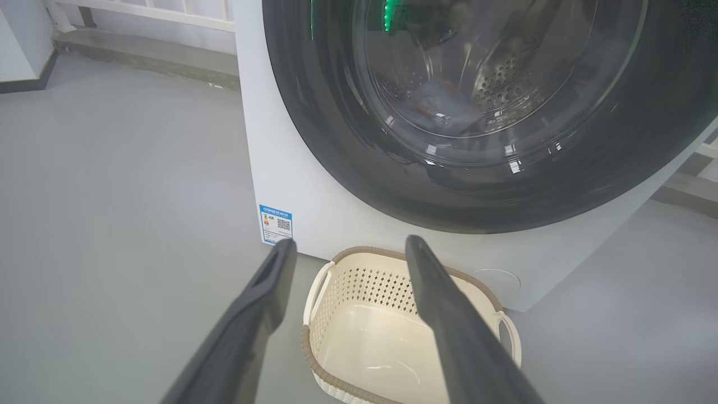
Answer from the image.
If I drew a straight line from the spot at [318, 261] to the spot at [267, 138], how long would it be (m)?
roughly 0.294 m
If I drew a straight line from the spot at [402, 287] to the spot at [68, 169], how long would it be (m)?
roughly 0.887 m
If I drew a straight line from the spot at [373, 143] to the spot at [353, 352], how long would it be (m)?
roughly 0.353 m
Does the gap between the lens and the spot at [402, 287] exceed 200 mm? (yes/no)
yes
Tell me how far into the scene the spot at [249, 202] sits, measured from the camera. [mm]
roughly 674 mm
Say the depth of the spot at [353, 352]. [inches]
roughly 18.3 in
